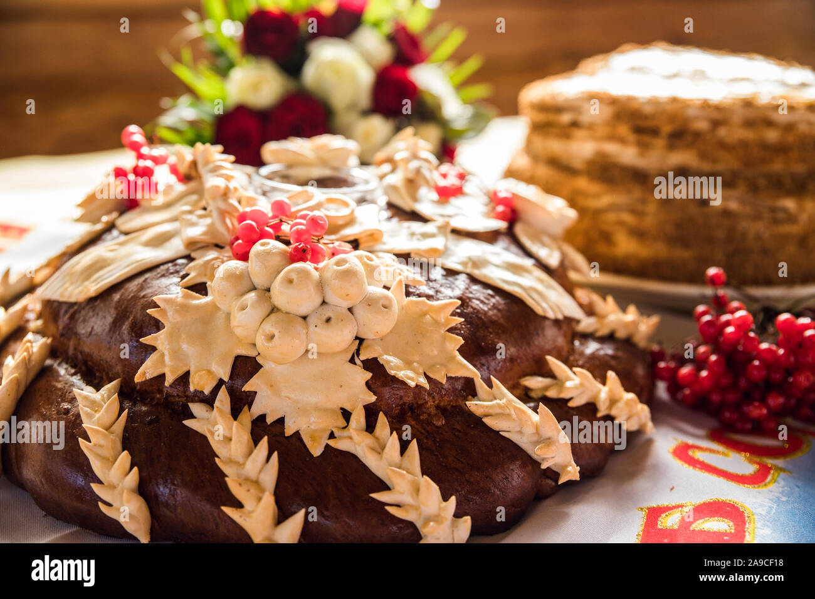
(1) How much jaw opening does the red rose at pixel column 241, row 135 require? Use inches. Roughly is fine.
Solution: 2
(2) Grasp planning: width of the white rose at pixel column 338, row 75? Use inches. Roughly is fine.
Solution: 2
(3) Estimate the distance between the camera and the red berry cluster at pixel column 286, row 227. Use inches. Roughly is fine.
Solution: 21
